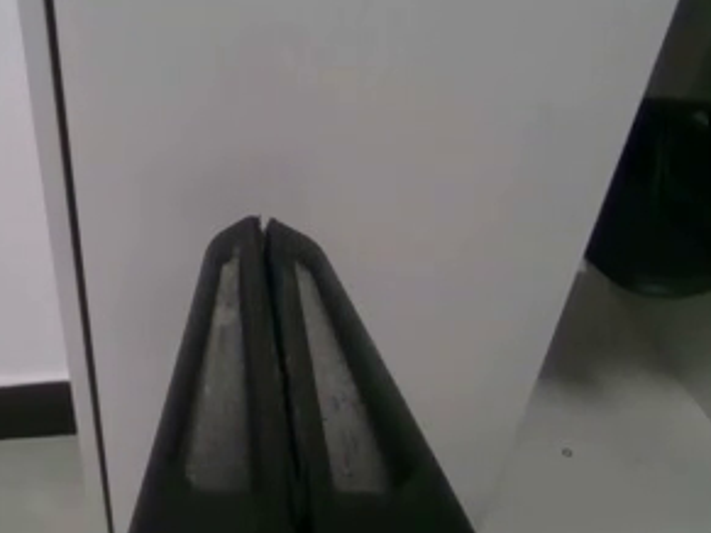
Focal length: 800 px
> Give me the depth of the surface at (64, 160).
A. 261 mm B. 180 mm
A
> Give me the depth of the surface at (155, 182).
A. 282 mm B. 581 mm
A
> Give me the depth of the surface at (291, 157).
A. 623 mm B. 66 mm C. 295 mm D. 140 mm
C
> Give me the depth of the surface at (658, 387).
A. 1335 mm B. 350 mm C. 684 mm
C
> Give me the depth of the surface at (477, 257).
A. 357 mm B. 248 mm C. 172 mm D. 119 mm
A
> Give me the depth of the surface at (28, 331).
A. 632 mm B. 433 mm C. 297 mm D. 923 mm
A
